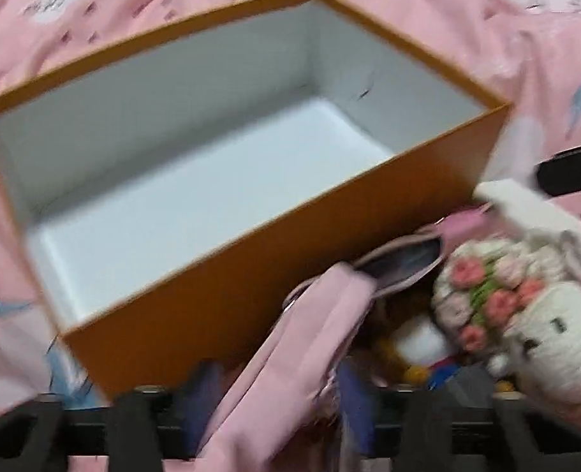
Camera-to-surface at (420,140) range? Tell me briefly.
Depth: 0.375 meters.
Depth of the surface at (340,252) from the viewer? Tell me briefly.
0.269 meters from the camera.
Depth-wise, which is further back, the surface at (432,27) or the surface at (13,435)? Answer in a sentence.
That would be the surface at (432,27).
Estimate the real-world distance between the surface at (432,27) and the surface at (99,4). Answer in a sentence.
I'd say 0.401 meters.
At what distance from the camera does the surface at (545,143) appear? Answer in a sentence.
The surface at (545,143) sits about 0.369 meters away.
